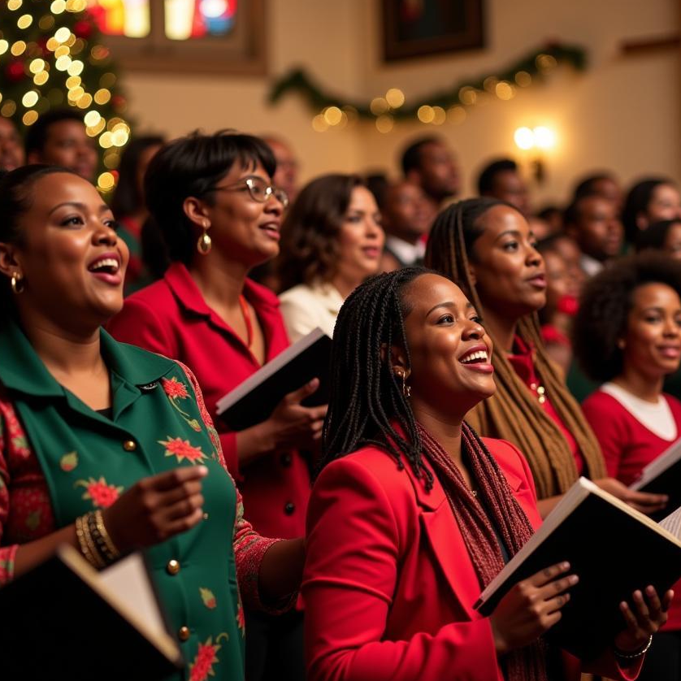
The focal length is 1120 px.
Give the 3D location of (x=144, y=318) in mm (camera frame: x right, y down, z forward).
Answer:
(-462, -53, 2630)

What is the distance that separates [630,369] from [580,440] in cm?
58

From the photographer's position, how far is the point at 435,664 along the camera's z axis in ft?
5.46

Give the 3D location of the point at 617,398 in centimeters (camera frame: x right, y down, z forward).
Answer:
(78, 16, 314)

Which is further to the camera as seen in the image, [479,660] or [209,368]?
[209,368]

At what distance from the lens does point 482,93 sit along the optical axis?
9.17 metres

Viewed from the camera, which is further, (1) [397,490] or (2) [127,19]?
(2) [127,19]

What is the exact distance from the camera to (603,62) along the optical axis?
28.3 ft

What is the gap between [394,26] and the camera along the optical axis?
31.4 feet

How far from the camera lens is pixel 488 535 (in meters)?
1.87

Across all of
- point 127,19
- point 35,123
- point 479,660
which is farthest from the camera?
point 127,19

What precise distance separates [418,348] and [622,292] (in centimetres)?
159

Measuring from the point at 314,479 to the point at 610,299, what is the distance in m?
1.69

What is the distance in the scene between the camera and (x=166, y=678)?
1.52m

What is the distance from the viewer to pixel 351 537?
1719 millimetres

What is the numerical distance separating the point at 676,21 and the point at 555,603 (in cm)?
750

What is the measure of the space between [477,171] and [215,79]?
7.39 ft

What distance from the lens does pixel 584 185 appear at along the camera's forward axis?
6165mm

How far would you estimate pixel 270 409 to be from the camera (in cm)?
255

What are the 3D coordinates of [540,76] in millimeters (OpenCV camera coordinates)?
(1577, -2085, 8874)

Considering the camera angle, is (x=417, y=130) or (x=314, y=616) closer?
(x=314, y=616)

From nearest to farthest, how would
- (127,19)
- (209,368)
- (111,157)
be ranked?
(209,368) < (111,157) < (127,19)

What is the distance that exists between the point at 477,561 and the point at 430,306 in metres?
0.44
